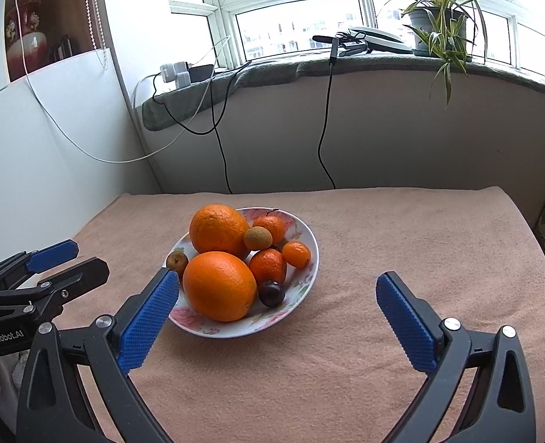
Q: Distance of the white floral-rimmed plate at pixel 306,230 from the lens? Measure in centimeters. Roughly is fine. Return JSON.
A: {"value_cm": 26}
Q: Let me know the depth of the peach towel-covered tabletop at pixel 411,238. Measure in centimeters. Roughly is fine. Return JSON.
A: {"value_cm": 25}
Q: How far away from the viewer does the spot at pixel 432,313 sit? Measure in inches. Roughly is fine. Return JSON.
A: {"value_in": 3}
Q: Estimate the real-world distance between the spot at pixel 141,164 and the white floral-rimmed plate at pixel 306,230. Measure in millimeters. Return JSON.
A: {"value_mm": 563}
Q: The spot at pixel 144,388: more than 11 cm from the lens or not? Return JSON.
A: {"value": true}
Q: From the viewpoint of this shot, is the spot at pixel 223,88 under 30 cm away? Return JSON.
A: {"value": false}
